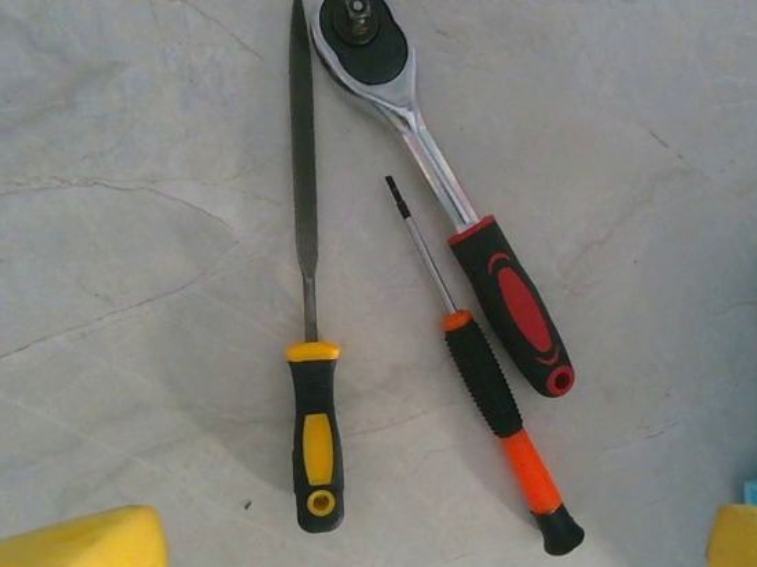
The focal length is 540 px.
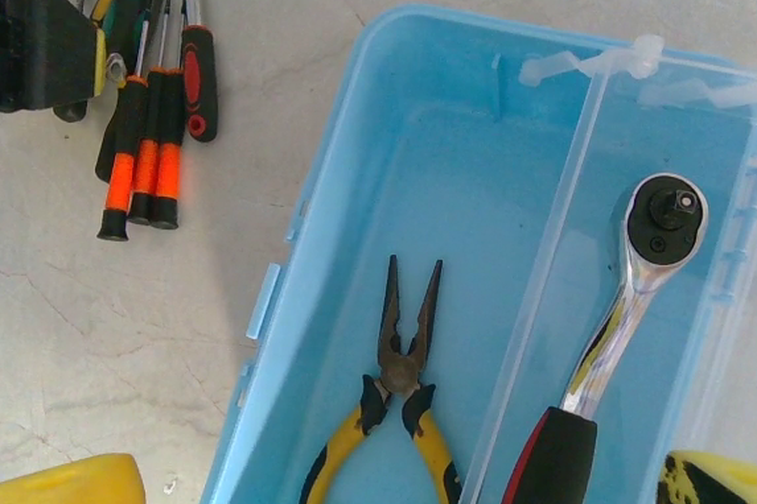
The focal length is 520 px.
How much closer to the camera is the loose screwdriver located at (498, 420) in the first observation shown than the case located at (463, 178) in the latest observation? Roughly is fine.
8 centimeters
